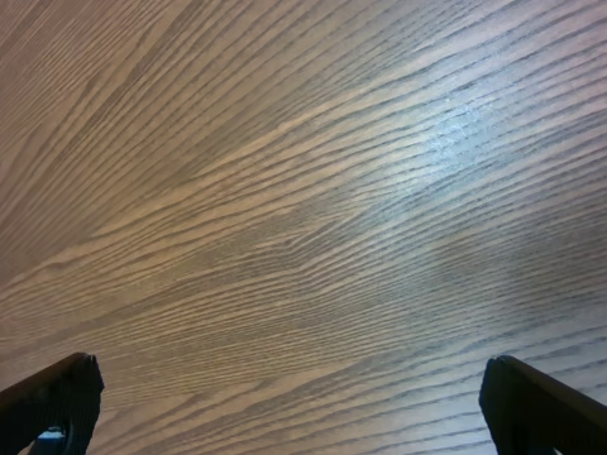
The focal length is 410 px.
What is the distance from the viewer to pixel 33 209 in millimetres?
406

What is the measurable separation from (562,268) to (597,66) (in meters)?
0.100

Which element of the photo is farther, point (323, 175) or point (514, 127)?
point (323, 175)

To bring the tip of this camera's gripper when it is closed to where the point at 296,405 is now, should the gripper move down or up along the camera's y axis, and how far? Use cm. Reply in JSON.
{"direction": "down", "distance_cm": 9.5}

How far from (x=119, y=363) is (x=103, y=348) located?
2.4 cm

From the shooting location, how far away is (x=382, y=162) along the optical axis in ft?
0.811

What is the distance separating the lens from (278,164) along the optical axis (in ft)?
0.912

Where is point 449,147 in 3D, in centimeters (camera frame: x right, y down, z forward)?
(8.1, -4.5, 23.0)

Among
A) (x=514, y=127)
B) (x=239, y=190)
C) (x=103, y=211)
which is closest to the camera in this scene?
(x=514, y=127)

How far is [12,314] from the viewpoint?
44.9 centimetres

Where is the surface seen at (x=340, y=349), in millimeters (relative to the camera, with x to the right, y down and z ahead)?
(25, 82, 276)

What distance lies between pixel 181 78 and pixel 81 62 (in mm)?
116

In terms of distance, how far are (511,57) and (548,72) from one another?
0.063 feet

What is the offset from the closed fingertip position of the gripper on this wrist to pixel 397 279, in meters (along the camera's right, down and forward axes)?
(0.061, -0.002, 0.158)

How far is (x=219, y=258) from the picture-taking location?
0.310 m

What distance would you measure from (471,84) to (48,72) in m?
0.364

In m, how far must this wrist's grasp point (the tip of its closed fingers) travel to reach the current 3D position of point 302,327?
0.195

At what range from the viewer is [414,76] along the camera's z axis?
9.17 inches

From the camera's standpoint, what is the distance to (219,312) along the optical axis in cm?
31.7

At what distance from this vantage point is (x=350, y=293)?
0.268 meters

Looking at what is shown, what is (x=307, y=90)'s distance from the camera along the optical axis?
0.859 ft

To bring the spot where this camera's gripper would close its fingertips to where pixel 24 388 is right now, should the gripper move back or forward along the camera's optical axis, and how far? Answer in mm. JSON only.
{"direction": "back", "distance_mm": 24}

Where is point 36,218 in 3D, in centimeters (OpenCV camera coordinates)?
(-27.2, -1.0, 40.6)

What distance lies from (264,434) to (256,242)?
0.492 feet

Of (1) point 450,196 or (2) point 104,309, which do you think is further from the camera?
(2) point 104,309

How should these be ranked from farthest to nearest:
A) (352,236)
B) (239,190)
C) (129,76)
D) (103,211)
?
(103,211) → (129,76) → (239,190) → (352,236)

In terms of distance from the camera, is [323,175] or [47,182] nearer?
[323,175]
